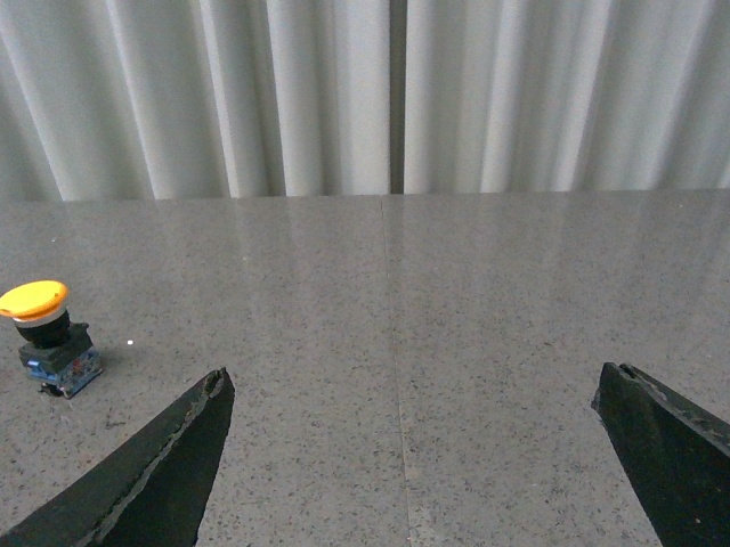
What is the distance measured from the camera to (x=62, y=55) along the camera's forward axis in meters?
0.62

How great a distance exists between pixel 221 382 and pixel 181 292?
38.8 cm

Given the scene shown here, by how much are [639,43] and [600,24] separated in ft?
0.25

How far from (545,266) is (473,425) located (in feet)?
0.83

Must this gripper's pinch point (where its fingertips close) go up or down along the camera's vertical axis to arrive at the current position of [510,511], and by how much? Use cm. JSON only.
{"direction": "down", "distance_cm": 10.6}

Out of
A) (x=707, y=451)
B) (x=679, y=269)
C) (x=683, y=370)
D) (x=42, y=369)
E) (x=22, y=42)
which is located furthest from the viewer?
(x=22, y=42)

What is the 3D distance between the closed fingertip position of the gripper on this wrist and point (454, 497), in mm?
191

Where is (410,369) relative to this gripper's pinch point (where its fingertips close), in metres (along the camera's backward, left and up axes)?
(-0.248, -0.026, -0.047)

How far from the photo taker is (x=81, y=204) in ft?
2.22

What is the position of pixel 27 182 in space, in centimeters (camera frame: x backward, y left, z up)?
(-72.6, 54.5, 15.5)

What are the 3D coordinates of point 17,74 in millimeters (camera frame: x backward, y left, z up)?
(-615, 475, 280)

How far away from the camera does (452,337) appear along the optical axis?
38.4cm

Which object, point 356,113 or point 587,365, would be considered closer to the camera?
point 587,365

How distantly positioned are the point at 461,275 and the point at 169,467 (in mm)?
424

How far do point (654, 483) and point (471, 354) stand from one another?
0.28 meters

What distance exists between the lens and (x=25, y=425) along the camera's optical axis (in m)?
0.30

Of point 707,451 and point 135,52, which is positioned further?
point 135,52

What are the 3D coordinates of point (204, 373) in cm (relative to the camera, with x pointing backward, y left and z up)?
(-34.9, 12.4, -7.3)

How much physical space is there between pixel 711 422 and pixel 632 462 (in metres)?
0.02

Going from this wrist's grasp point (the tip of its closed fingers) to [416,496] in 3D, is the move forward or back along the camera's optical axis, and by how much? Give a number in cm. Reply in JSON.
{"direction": "forward", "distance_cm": 15.7}

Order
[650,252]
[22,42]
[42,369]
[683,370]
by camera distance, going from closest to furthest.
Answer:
[42,369]
[683,370]
[650,252]
[22,42]

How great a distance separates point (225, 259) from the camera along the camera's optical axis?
510 mm

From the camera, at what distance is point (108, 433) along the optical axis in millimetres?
298

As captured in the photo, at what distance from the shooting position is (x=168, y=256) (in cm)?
51.7

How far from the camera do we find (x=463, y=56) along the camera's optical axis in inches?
24.43

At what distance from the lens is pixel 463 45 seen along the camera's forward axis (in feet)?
2.01

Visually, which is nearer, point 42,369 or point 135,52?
point 42,369
